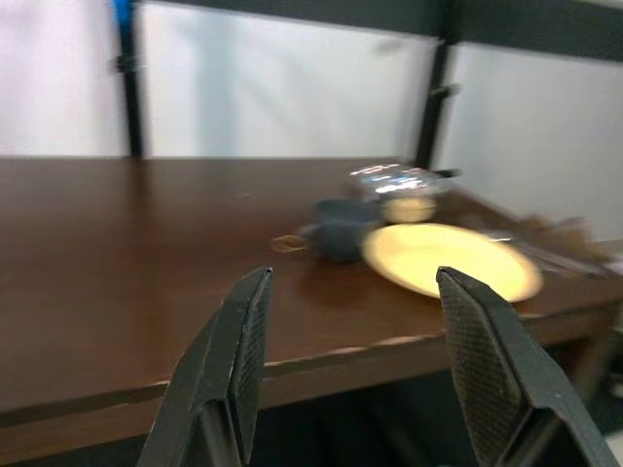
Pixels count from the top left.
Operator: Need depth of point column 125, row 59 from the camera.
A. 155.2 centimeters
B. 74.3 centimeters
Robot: B
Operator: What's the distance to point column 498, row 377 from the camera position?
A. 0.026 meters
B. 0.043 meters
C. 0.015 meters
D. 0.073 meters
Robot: D
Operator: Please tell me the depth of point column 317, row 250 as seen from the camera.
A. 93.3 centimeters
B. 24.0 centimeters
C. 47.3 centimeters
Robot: C
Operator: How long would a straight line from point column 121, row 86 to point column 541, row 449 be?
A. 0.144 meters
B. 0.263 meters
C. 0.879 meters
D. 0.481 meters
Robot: C
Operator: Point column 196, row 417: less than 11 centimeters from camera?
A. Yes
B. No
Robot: A
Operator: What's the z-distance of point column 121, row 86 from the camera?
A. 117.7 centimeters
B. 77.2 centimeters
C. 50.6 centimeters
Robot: B
